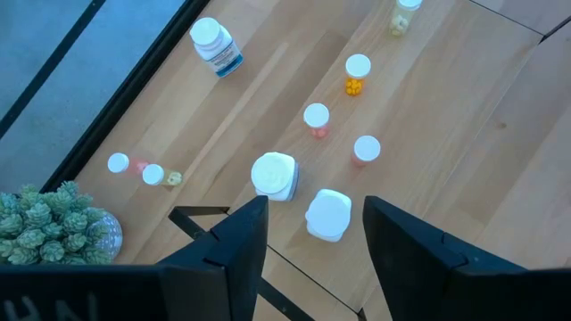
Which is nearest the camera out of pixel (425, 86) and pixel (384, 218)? pixel (384, 218)
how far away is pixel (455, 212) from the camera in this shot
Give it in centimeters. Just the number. 37.3
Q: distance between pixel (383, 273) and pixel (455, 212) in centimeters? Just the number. 34.4
